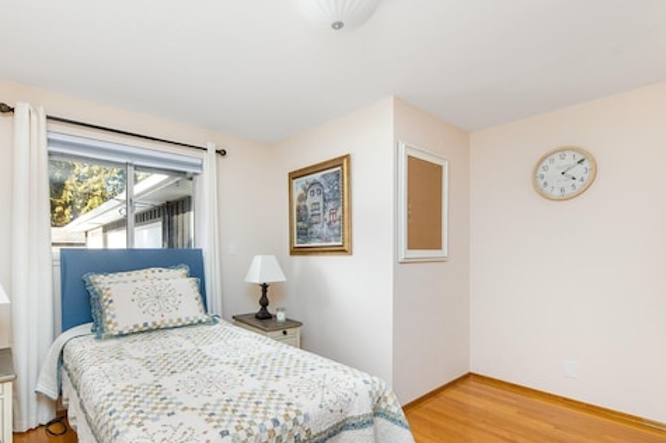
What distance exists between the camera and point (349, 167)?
2.91 meters

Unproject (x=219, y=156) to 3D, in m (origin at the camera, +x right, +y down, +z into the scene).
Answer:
(-1.09, -0.60, 3.29)

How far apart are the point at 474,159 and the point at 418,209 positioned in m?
1.06

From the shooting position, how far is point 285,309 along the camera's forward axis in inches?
136

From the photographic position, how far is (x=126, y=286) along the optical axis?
7.41ft

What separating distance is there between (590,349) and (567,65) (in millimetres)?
2028

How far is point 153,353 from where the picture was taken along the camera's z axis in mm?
1779

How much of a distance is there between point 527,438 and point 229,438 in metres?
2.09

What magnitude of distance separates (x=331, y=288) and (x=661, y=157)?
2.47 metres

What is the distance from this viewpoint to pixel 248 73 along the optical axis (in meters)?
2.27

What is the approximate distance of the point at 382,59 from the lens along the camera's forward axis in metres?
2.17

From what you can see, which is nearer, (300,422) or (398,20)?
(300,422)

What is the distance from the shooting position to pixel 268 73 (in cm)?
228

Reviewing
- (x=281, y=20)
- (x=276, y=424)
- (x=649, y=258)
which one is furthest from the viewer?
(x=649, y=258)

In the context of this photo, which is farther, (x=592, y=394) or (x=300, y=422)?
(x=592, y=394)

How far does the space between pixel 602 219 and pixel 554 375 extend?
50.2 inches

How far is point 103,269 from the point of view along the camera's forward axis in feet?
8.17

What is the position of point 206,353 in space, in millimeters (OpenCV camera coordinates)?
(-698, 731, 1809)

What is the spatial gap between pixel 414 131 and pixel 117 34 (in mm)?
2038

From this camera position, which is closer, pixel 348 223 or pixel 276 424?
pixel 276 424

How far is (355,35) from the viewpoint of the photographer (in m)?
1.93

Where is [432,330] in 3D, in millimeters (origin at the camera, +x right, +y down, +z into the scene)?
(820, 921, 2900)

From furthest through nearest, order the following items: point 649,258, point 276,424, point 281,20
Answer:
1. point 649,258
2. point 281,20
3. point 276,424
